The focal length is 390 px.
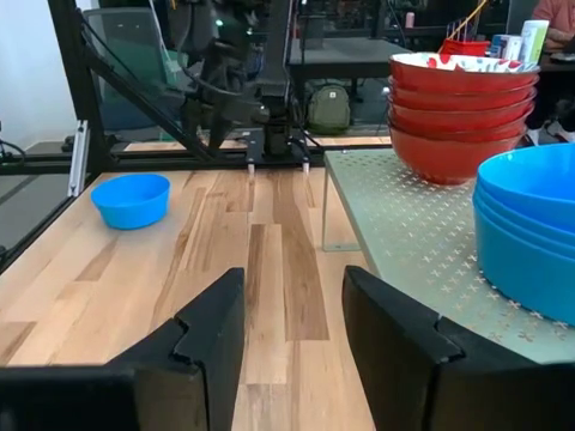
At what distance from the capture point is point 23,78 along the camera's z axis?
3.12 meters

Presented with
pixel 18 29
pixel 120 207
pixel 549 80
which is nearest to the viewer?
pixel 120 207

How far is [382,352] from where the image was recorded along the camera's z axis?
7.9 centimetres

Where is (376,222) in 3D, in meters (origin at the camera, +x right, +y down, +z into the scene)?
(0.071, 0.005, 0.315)

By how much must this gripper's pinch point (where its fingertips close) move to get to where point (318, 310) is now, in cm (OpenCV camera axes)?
(2.9, 8.3, 31.2)

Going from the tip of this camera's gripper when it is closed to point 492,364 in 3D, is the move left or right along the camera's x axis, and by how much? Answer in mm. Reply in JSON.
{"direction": "right", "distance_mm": 27}

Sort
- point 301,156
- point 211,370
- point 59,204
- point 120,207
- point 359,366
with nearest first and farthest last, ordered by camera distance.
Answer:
point 211,370 < point 359,366 < point 120,207 < point 59,204 < point 301,156

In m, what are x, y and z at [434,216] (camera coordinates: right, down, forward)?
(0.119, 0.001, 0.323)

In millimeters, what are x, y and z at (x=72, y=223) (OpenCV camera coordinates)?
(-338, 12, 586)

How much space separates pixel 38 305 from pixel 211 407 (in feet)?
1.48

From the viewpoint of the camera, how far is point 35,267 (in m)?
0.48

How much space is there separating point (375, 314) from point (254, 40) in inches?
23.04

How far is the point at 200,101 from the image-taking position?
0.54 meters

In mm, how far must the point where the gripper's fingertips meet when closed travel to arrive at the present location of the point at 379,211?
233

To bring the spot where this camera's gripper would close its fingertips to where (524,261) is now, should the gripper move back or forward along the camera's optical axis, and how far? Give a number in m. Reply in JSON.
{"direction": "forward", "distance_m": 0.097}

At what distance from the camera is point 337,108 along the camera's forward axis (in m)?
3.52

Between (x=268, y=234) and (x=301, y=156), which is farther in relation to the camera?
(x=301, y=156)

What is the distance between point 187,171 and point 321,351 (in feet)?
1.66

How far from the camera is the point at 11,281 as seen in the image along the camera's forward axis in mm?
457

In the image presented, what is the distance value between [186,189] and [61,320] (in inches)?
13.32

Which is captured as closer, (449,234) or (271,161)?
(449,234)

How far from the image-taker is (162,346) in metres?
0.06

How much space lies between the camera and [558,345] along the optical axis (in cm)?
20.3

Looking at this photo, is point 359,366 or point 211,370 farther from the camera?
point 359,366

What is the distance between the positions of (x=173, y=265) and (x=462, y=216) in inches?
13.37

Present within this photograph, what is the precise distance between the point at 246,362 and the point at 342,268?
0.596ft

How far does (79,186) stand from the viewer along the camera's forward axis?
0.69 metres
